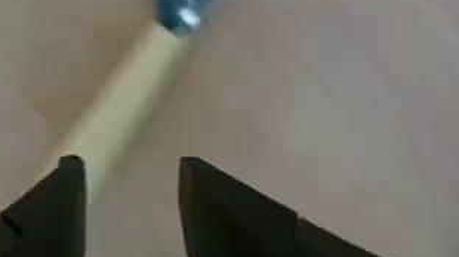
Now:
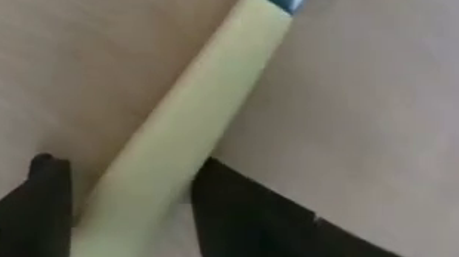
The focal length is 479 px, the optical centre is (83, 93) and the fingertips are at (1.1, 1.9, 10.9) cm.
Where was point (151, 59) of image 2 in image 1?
[91, 66]
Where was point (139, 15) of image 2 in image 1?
[82, 38]
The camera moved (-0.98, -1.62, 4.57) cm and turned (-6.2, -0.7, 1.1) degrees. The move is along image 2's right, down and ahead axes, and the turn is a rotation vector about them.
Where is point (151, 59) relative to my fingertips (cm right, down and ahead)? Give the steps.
Same point in image 1: (91, 66)
Lens distortion: small
With the camera's turn undone = (91, 66) rotated by (6.2, 0.7, -1.1) degrees = (96, 13)
Shift in x = 96 - 151 = -55 px
Pixels from centre = 96 - 83 = 13 px
Depth = (focal length * move right - pixels from centre * move ahead) / shift = (479 * (-0.98) - 13 * 4.57) / (-55) = (-469.42 - 59.41) / (-55) = -528.83 / (-55) = 9.6 cm
Right of the camera = (x - centre x) * depth / focal length = (151 - 83) * 9.6 / 479 = 1.4 cm
Down from the camera = (y - centre y) * depth / focal length = (59 - 93) * 9.6 / 479 = -0.7 cm
Offset = (right, down, depth) - fingertips = (1.4, -0.7, 9.6) - (1.1, 1.9, 10.9) = (0.3, -2.6, -1.3) cm
Between the fingers? no
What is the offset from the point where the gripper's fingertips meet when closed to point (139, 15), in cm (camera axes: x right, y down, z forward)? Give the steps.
Same point in image 1: (82, 38)
Lens distortion: small
With the camera's turn undone = (82, 38) rotated by (6.2, 0.7, -1.1) degrees = (86, -15)
Shift in x = 86 - 139 = -53 px
Pixels from centre = 86 - 83 = 3 px
Depth = (focal length * move right - pixels from centre * move ahead) / shift = (479 * (-0.98) - 3 * 4.57) / (-53) = (-469.42 - 13.71) / (-53) = -483.13 / (-53) = 9.1 cm
Right of the camera = (x - centre x) * depth / focal length = (139 - 83) * 9.1 / 479 = 1.1 cm
Down from the camera = (y - centre y) * depth / focal length = (15 - 93) * 9.1 / 479 = -1.5 cm
Offset = (right, down, depth) - fingertips = (1.1, -1.5, 9.1) - (1.1, 1.9, 10.9) = (0.0, -3.4, -1.8) cm
Between the fingers? no
